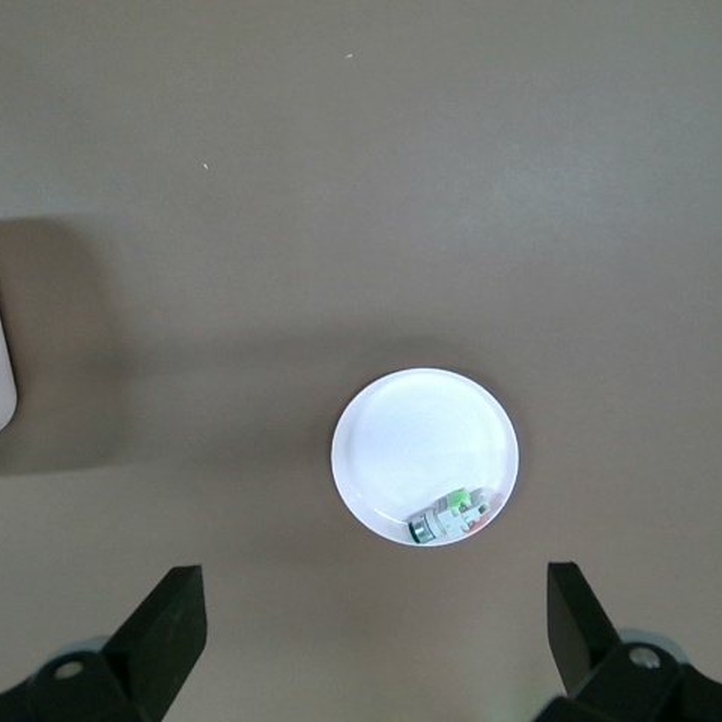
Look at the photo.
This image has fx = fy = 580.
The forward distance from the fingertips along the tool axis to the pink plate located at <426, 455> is 41.7 cm.
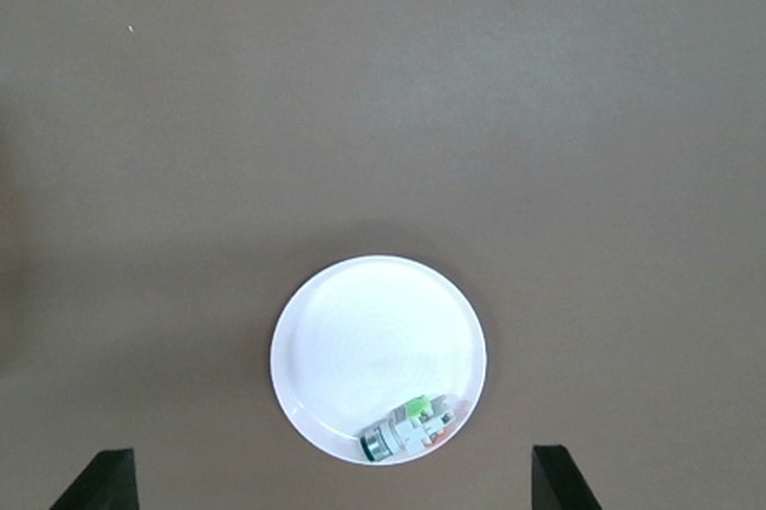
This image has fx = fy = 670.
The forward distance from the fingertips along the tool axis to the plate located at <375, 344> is 41.3 cm.
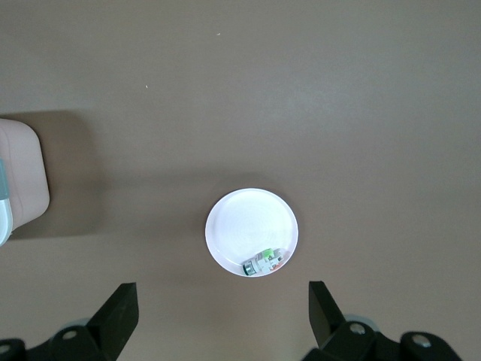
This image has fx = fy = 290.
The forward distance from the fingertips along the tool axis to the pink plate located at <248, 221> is 41.9 cm.
